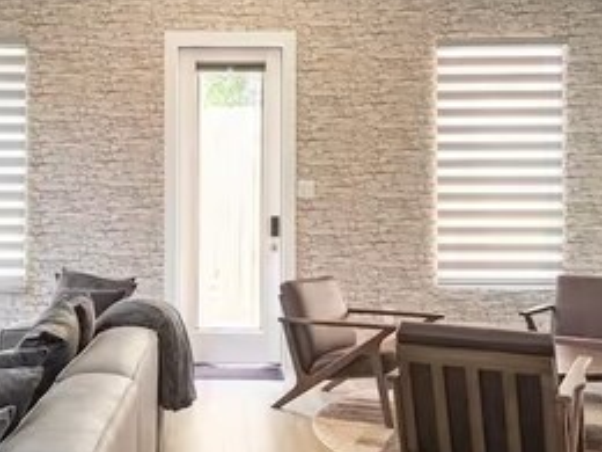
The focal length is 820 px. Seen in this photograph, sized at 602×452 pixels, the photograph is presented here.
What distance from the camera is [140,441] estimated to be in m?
2.72

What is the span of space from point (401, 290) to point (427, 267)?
250 mm

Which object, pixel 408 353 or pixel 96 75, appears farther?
pixel 96 75

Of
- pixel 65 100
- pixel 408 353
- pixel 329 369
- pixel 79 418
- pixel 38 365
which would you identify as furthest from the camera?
pixel 65 100

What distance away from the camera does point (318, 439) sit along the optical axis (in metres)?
4.35

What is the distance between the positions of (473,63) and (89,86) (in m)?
2.81

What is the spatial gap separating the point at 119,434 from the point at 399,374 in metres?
1.47

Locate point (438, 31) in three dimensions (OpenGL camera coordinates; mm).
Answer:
(987, 1409, -6036)

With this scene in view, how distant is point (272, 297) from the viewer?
20.0ft

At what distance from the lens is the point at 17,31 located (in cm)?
582

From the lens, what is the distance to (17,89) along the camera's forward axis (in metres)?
5.85

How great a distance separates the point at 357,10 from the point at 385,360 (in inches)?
108

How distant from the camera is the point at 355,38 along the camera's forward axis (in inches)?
236

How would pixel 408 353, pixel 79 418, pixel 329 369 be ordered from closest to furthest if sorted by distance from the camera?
pixel 79 418 → pixel 408 353 → pixel 329 369

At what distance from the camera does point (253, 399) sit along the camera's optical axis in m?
5.17

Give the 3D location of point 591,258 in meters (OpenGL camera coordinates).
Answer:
(2.10, -0.24, -6.15)

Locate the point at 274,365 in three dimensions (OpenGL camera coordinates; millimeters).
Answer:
(-206, -1030, -6080)

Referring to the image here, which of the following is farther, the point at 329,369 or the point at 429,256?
the point at 429,256

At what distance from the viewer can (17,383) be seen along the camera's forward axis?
6.96 feet

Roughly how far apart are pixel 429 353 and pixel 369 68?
3.30m

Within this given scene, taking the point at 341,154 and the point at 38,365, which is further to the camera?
the point at 341,154

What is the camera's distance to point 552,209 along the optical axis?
6137mm

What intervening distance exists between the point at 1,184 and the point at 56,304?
10.2 feet
